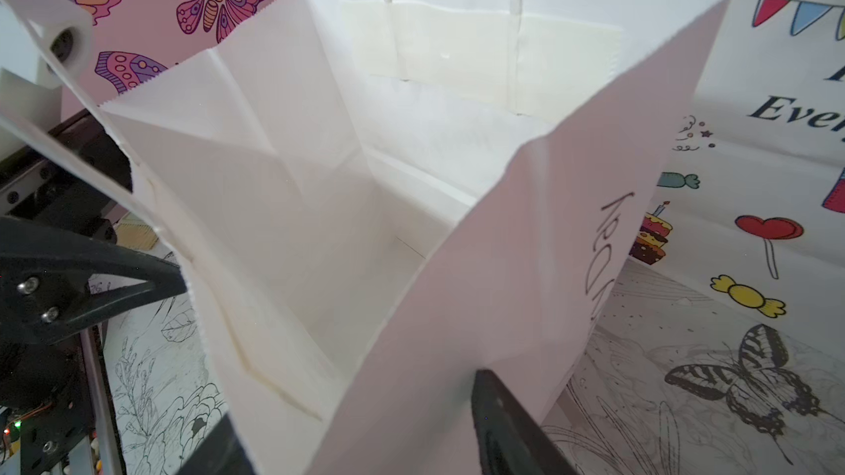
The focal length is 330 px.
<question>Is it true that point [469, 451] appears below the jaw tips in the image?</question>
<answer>Yes.</answer>
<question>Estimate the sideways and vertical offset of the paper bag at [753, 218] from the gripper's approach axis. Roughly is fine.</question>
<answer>It's 25 cm to the right and 2 cm down in the gripper's frame.</answer>
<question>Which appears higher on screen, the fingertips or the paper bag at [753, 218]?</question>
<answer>The paper bag at [753, 218] is higher in the image.</answer>
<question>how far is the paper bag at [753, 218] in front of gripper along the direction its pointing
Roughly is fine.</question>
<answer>About 13 cm, forward only.</answer>
